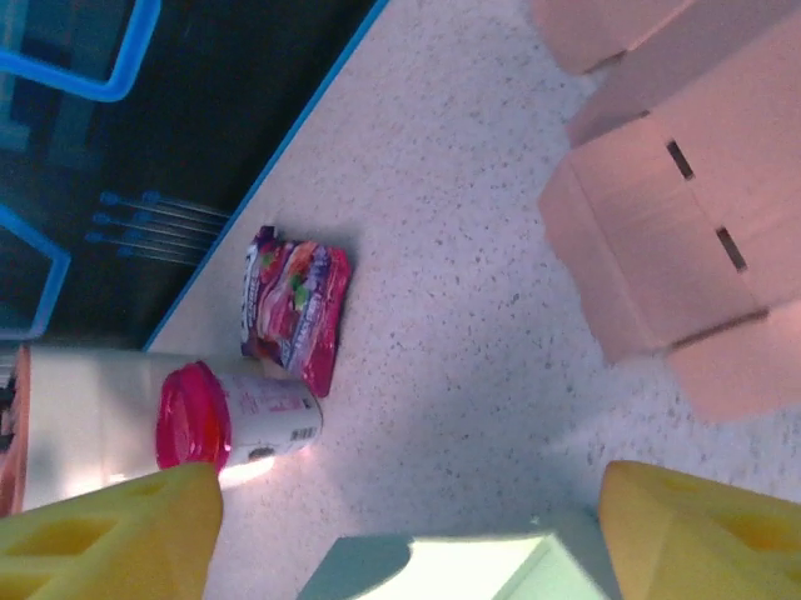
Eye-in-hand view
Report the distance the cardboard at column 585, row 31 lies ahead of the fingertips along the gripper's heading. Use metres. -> 0.233 metres
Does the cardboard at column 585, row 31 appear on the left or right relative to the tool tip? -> right
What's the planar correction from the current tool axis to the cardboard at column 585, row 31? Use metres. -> 0.096 metres to the right and 0.089 metres up
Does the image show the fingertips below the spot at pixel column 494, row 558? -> no
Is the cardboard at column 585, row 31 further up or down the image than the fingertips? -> up
